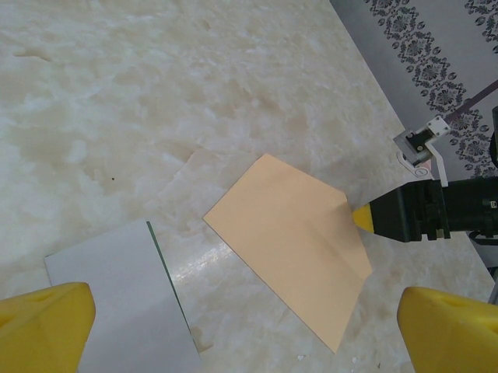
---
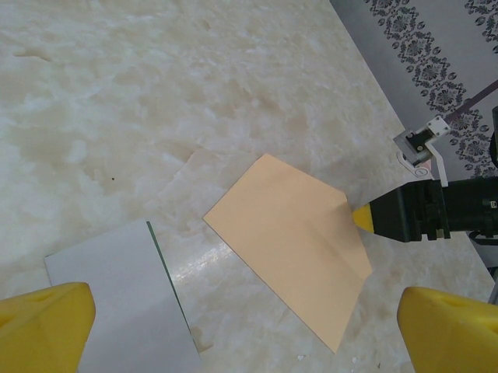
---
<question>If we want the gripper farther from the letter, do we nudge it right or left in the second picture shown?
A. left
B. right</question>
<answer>B</answer>
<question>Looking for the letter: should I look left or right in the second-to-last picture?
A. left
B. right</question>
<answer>A</answer>
